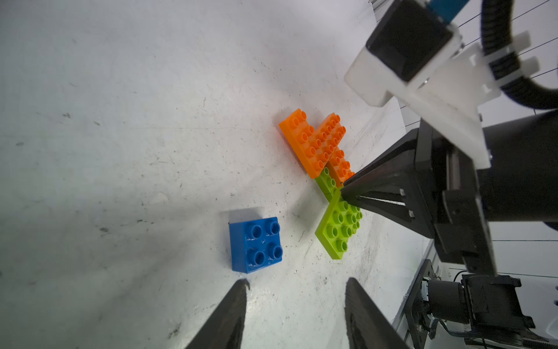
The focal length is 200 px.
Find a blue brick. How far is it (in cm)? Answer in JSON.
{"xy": [255, 245], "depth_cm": 13.5}
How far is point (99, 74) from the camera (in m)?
0.108
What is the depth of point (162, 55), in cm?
13.4
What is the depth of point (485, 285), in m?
0.313
